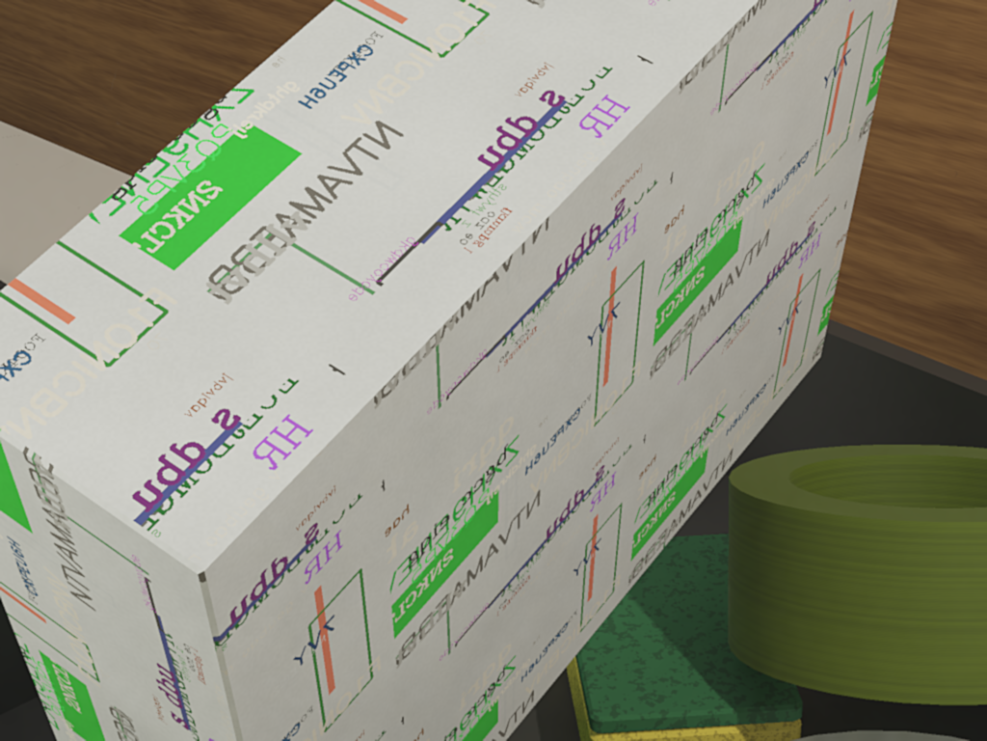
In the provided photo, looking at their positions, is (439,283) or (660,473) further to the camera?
(660,473)

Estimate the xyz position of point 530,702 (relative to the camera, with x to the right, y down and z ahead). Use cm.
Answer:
(0.9, 7.9, 47.7)

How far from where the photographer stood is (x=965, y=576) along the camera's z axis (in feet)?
1.680

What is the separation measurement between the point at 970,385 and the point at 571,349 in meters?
0.293

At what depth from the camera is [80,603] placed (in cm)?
34.4

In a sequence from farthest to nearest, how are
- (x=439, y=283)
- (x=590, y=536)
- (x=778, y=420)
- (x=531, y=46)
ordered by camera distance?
(x=778, y=420)
(x=590, y=536)
(x=531, y=46)
(x=439, y=283)

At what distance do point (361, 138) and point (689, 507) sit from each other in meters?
0.191

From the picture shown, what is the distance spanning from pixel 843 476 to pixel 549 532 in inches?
7.80

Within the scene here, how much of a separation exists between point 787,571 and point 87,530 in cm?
26.2

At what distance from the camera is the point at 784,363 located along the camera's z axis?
0.514 m

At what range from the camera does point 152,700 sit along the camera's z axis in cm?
35.6

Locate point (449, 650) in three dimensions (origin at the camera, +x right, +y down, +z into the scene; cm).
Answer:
(-0.9, 5.7, 40.8)

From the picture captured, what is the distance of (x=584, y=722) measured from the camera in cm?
57.8

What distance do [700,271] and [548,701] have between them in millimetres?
229

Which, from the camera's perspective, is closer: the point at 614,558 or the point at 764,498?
the point at 614,558

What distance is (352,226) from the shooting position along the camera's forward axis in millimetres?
335

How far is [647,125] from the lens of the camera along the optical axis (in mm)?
353

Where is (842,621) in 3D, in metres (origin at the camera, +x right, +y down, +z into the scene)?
(0.091, 0.065, 0.523)

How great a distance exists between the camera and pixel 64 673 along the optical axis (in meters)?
0.382

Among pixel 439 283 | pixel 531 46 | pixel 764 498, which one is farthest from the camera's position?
pixel 764 498

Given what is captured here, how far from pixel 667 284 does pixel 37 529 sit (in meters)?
0.140

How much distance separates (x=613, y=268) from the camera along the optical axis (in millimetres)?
375
